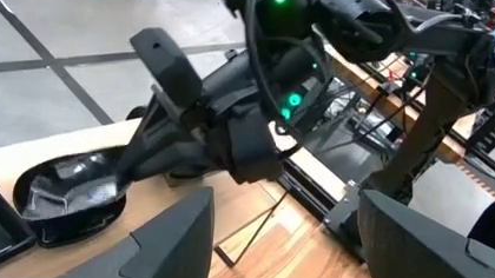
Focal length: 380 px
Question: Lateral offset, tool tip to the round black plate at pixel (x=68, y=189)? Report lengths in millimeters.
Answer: 186 millimeters left

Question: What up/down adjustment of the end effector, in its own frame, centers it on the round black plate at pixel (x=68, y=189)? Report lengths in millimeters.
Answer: 104 millimeters down

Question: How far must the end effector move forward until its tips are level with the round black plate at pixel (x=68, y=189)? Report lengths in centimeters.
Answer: 21.6 centimeters

